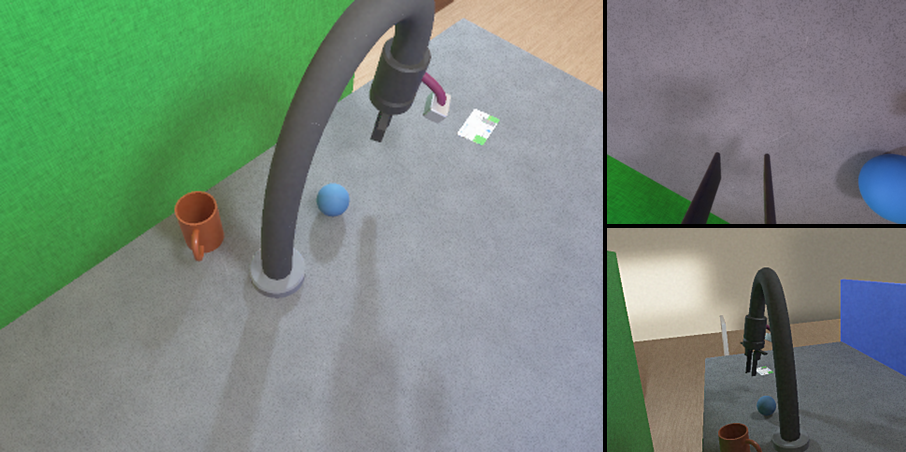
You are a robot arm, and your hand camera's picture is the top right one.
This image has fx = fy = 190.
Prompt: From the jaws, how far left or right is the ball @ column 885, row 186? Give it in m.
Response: right: 0.109 m

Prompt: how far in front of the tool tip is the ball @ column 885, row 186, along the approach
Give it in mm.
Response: about 23 mm

